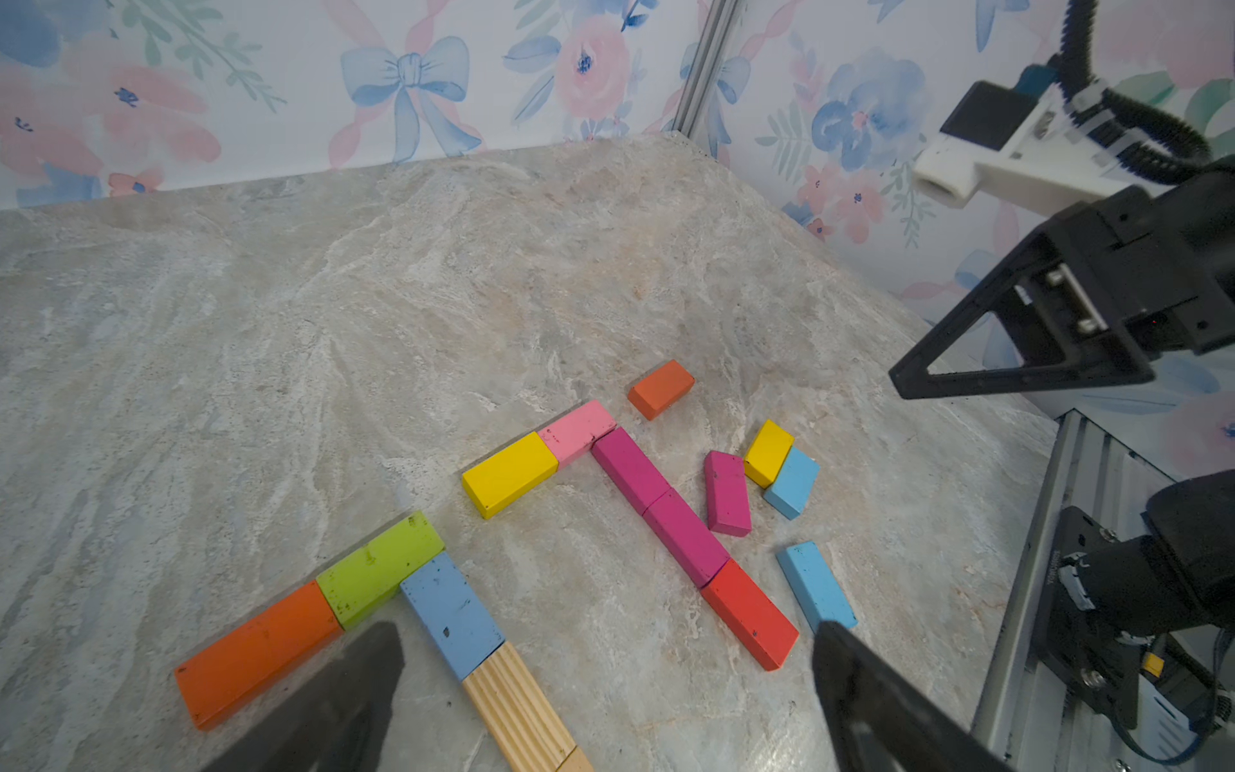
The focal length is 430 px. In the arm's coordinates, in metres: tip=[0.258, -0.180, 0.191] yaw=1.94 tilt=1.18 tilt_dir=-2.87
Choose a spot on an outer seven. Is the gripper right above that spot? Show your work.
Outer seven: pixel (454, 612)
Going straight down, the gripper lands at: (530, 720)
Gap right in the image ~ -0.047 m
Gap up in the image ~ 0.046 m
Image right, in the arm's axes = (cos(yaw), sin(yaw)) = (cos(1.94), sin(1.94)) = (-0.361, 0.933)
Image up, in the arm's axes = (-sin(yaw), cos(yaw)) = (-0.933, -0.361)
Move = gap right * image right + gap up * image up = -0.047 * (-0.361, 0.933) + 0.046 * (-0.933, -0.361) = (-0.026, -0.060) m
Target = tip + move = (0.258, -0.180) + (-0.026, -0.060) = (0.232, -0.240) m
Distance to move = sqrt((-0.026)**2 + (-0.060)**2) = 0.065 m
Lined up (within 0.02 m)? 0.065 >= 0.02, so no
